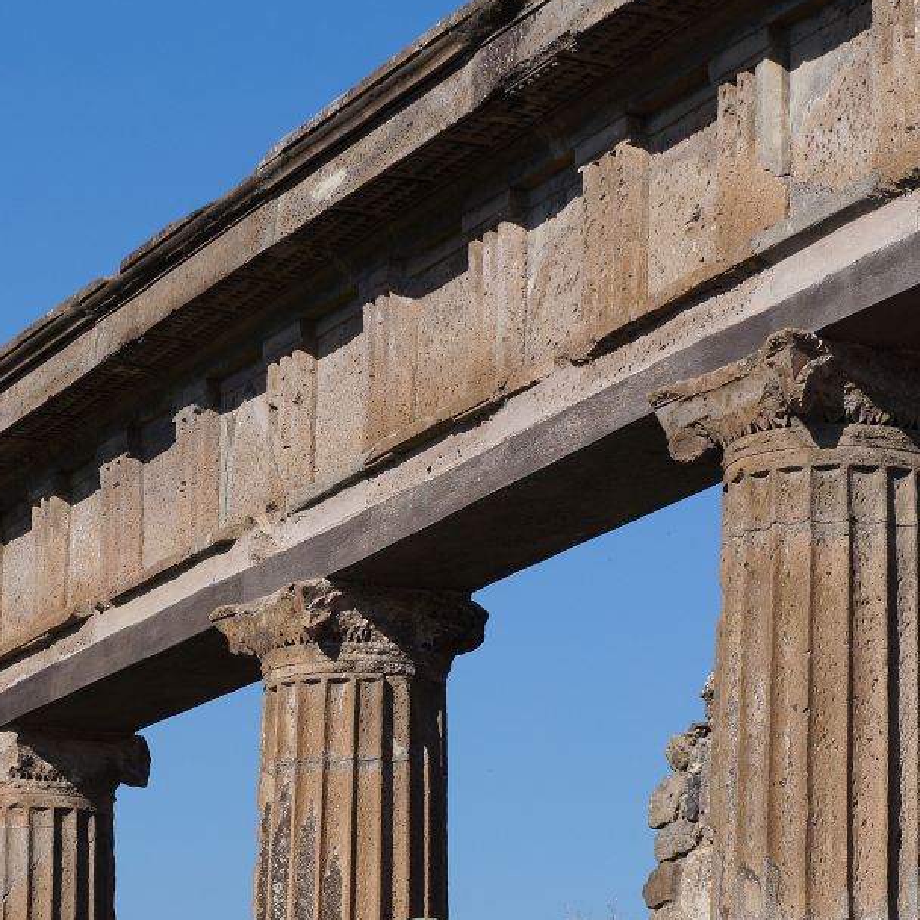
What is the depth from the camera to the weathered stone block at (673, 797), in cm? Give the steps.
Opposite edges: (672, 773), (672, 823)
Physical size across the line of sight ≈ 25.4 cm
Size in pixels = 823 - 773 = 50 px
Focal length ≈ 3070 px
Depth = focal length × physical size / size in pixels = 3070 × 25.4 / 50 = 1559.6 cm
